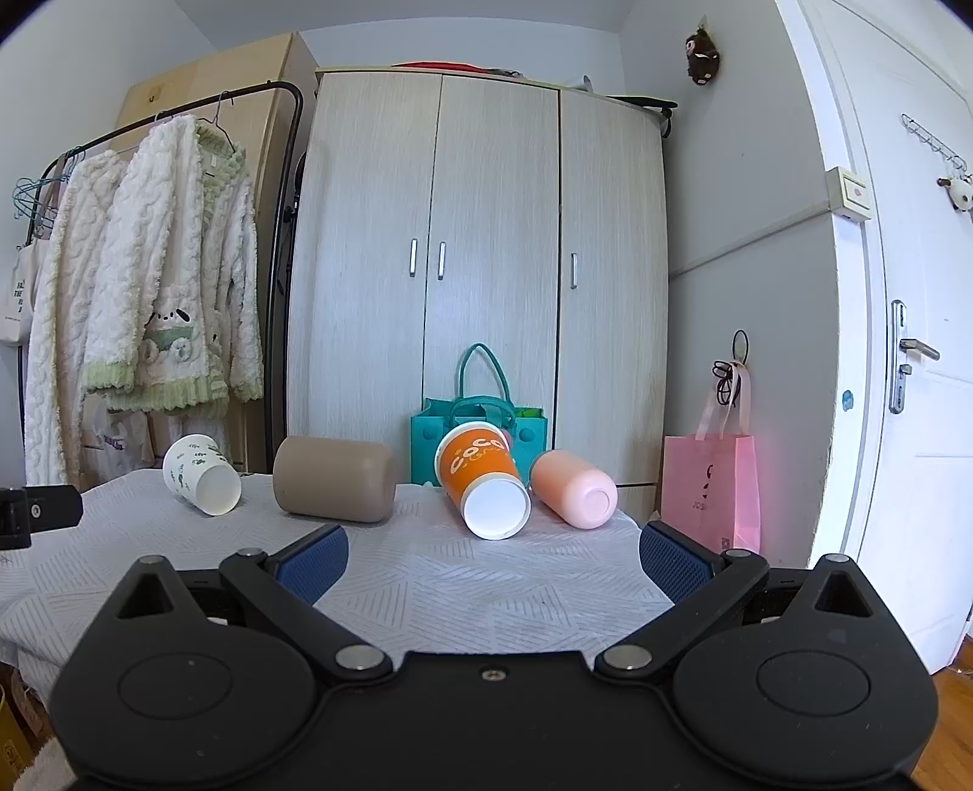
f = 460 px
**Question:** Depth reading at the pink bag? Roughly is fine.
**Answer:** 92 cm

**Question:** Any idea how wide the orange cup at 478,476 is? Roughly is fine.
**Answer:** 7 cm

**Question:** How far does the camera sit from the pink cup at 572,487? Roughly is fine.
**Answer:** 43 cm

